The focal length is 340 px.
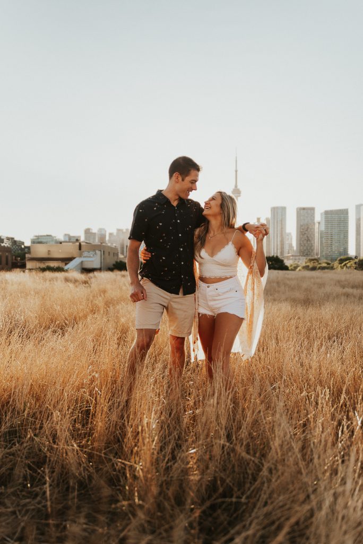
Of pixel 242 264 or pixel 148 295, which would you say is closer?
pixel 148 295

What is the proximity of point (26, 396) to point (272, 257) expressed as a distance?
6194 centimetres

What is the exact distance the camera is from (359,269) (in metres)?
40.0

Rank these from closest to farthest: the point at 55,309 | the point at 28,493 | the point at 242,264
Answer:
the point at 28,493, the point at 242,264, the point at 55,309

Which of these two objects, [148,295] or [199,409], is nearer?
[199,409]

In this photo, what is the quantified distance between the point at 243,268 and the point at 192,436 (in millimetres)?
2372

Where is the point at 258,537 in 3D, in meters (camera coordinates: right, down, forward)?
(0.35, 1.20, 1.55)

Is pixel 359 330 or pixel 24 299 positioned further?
pixel 24 299

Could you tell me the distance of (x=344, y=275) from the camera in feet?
87.2

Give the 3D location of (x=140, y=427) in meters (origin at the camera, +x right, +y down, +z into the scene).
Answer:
(-0.25, 0.97, 2.14)

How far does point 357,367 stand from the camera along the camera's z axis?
383cm

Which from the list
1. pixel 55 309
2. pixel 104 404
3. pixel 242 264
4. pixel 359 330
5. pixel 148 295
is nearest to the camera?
pixel 104 404

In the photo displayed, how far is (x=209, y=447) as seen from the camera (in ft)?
7.12

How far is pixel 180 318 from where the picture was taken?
3.71 meters

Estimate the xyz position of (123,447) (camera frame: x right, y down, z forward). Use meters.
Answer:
(-0.37, 1.11, 2.18)

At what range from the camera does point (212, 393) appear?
120 inches

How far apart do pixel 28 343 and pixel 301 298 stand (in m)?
9.11

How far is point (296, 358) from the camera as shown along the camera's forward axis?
3.90 meters

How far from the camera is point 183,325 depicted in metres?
3.73

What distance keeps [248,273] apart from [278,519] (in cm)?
270

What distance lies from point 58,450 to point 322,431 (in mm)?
1833

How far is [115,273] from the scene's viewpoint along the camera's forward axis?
92.3 feet

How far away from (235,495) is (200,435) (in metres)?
0.49
